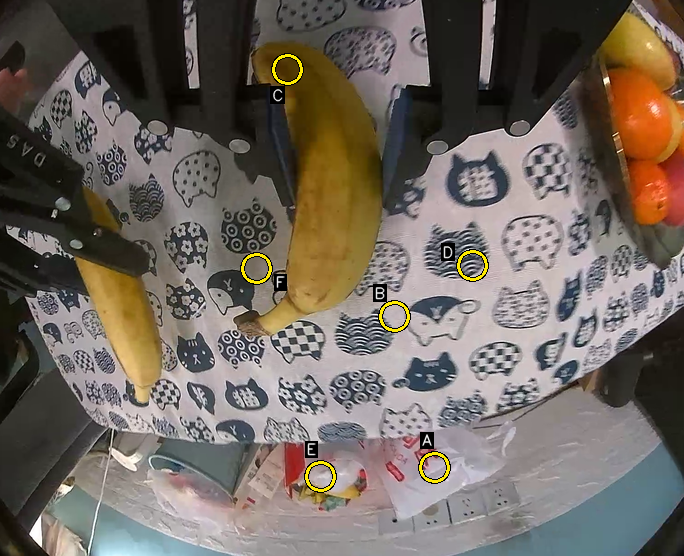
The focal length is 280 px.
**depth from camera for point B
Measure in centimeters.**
It's about 18.6 cm away.

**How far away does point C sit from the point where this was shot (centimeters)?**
I'd estimate 9.3 cm.

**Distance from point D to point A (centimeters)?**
50.3 cm

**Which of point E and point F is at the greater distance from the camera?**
Point E.

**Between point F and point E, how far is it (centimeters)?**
Around 44.9 cm, point to point.

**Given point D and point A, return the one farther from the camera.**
Point A sits farther back.

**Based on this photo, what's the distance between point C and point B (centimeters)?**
Straight line: 15.8 cm.

